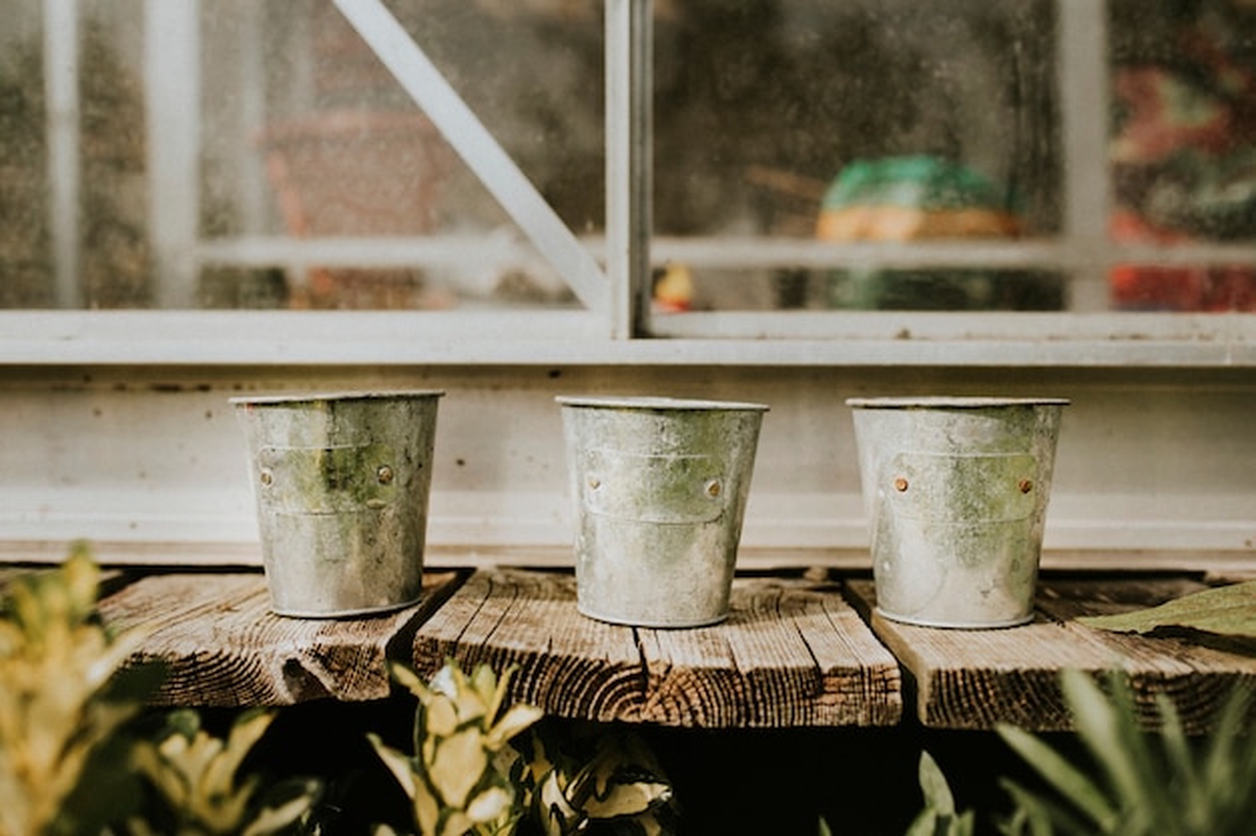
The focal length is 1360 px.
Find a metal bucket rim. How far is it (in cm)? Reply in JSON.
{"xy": [954, 401], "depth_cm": 71.7}
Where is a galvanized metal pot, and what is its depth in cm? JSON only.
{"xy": [342, 498], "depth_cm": 73.5}
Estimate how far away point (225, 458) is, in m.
0.90
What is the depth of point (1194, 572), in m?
0.87
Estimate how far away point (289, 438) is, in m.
0.73
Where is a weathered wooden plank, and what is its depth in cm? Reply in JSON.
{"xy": [673, 666], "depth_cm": 66.0}
